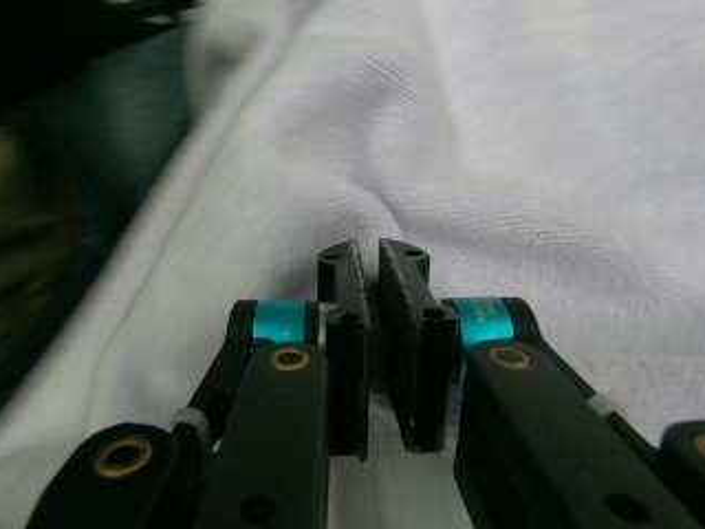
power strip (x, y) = Power strip not visible
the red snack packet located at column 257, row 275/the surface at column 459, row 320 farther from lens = Red snack packet not found
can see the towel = Yes
